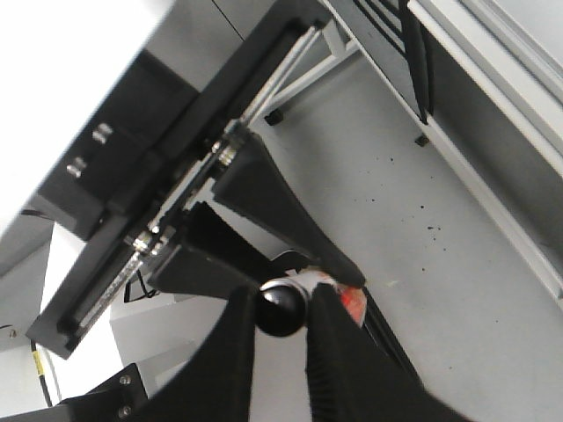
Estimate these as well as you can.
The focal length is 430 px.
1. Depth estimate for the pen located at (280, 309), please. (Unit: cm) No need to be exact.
around 11 centimeters
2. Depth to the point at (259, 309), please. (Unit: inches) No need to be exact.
around 4 inches
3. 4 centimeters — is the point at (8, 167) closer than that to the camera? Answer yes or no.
no
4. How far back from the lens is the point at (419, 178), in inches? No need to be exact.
around 43 inches
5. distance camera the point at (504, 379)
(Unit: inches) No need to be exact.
around 36 inches
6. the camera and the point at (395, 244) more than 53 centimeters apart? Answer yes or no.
yes
